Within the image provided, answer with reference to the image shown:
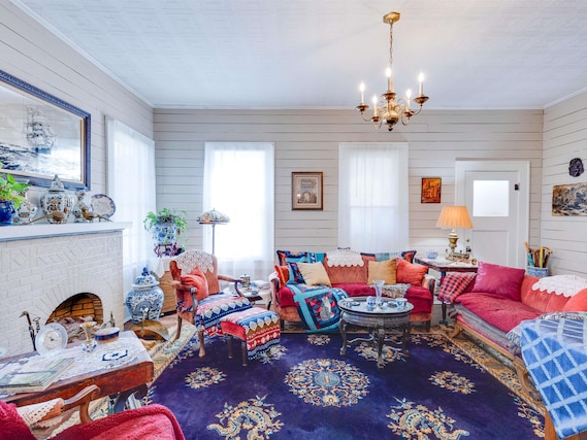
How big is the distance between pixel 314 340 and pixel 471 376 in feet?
5.01

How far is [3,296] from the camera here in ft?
6.58

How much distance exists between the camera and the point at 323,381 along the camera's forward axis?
8.52 ft

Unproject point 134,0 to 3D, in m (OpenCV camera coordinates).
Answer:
(-1.23, -1.70, 2.44)

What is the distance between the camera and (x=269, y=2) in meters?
2.45

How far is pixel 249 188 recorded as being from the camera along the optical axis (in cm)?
489

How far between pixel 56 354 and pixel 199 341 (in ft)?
5.08

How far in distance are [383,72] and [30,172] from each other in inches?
143

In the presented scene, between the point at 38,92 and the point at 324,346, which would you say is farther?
the point at 324,346

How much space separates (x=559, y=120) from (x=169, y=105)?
19.2 ft

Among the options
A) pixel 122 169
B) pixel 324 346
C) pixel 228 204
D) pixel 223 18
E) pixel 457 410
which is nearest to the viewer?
pixel 457 410

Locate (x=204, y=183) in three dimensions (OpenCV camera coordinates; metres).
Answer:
(-1.37, -0.56, 4.88)

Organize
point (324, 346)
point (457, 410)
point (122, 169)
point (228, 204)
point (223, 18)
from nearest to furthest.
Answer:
point (457, 410) < point (223, 18) < point (324, 346) < point (122, 169) < point (228, 204)

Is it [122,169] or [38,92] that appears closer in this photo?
[38,92]

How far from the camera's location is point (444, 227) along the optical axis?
438cm

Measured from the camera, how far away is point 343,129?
16.3 feet

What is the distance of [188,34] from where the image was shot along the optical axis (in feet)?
9.52

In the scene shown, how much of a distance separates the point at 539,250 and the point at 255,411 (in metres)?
4.81

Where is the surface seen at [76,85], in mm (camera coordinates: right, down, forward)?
(-2196, -1371, 3205)

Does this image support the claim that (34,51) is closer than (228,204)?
Yes

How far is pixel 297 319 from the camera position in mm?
3695

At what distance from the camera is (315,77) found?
383 centimetres

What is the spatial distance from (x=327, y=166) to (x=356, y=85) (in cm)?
132
